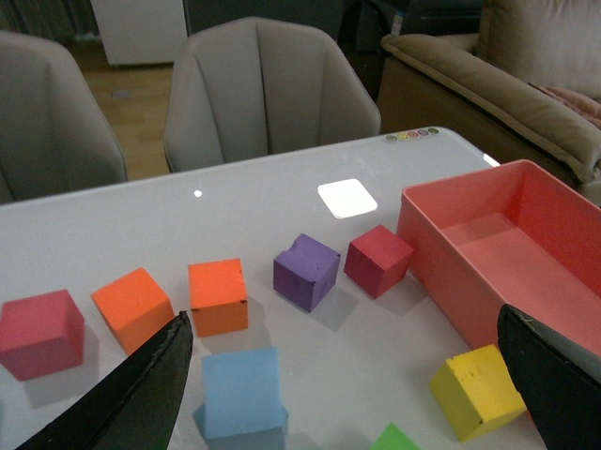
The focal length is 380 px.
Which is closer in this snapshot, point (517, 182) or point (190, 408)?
point (190, 408)

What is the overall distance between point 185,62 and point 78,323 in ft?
1.86

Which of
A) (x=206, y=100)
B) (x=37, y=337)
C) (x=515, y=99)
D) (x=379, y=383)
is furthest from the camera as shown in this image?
(x=515, y=99)

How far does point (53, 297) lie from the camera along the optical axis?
383 mm

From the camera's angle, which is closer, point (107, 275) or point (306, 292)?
point (306, 292)

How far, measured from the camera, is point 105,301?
0.38 metres

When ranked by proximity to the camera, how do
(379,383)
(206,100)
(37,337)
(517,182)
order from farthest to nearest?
(206,100) → (517,182) → (379,383) → (37,337)

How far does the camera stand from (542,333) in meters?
0.09

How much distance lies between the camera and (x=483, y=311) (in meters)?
0.41

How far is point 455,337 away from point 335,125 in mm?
594

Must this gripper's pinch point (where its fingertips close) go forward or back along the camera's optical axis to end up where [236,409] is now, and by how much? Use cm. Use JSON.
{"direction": "forward", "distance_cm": 16.7}

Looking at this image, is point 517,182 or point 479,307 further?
point 517,182

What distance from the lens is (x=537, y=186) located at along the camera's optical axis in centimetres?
57.0

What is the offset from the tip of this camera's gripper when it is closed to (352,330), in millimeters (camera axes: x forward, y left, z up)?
(355, -55, -101)

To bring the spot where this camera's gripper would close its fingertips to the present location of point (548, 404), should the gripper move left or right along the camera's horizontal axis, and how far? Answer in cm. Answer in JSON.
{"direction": "right", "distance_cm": 4.6}

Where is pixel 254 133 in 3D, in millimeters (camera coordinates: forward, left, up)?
(896, 110, 232)

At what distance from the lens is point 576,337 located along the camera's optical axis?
46.9cm

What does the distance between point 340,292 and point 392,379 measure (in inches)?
4.95

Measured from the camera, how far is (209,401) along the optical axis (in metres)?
0.27

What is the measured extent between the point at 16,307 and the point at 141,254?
6.48 inches

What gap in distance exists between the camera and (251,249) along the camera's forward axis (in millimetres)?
538

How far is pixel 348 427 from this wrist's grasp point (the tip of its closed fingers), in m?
0.33

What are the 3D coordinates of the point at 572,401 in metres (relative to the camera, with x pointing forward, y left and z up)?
(0.076, -0.055, -0.035)

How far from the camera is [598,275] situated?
515mm

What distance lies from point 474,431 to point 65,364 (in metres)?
0.41

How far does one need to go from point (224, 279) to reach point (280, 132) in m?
0.59

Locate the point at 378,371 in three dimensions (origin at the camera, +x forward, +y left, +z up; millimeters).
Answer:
(422, -89, -160)
